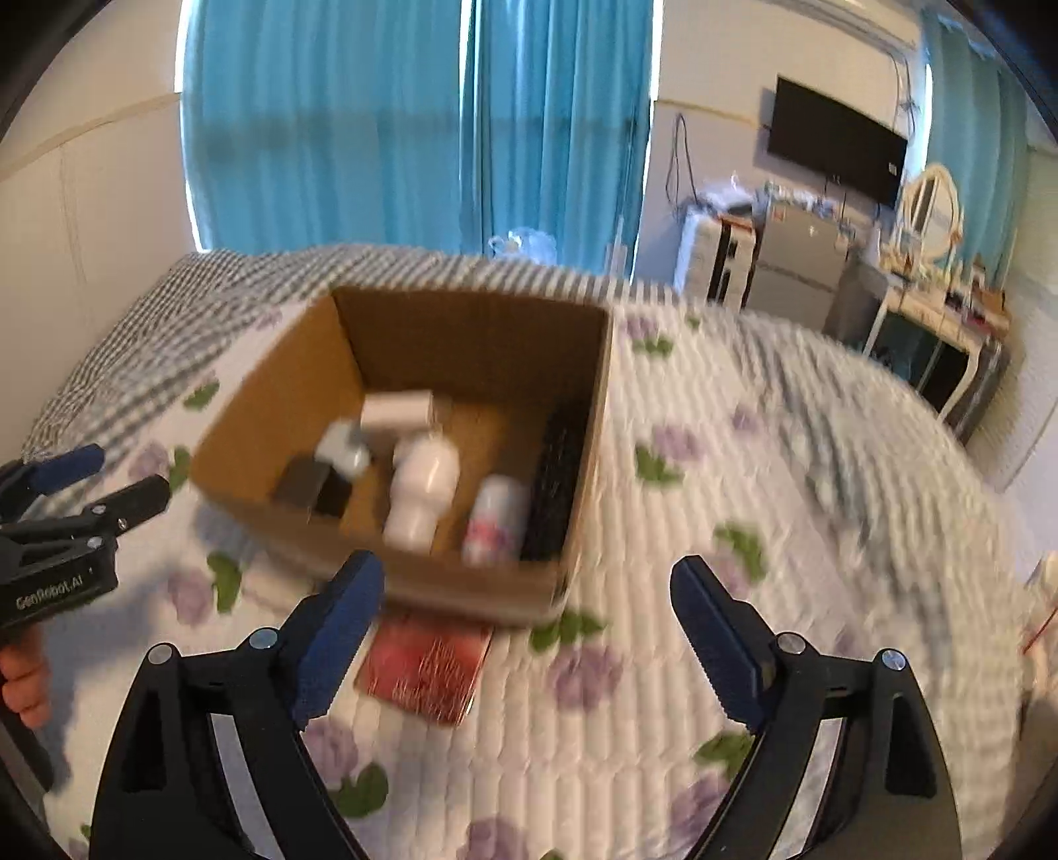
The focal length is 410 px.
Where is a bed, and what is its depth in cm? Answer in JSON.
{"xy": [761, 530], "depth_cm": 23.9}
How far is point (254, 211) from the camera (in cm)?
84.0
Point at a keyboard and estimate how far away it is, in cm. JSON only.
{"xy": [559, 483], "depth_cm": 26.5}
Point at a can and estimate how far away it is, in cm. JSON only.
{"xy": [496, 520], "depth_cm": 23.8}
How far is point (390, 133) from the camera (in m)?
1.172
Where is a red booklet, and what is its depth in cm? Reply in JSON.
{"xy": [424, 669], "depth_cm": 20.4}
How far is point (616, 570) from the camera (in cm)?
24.1
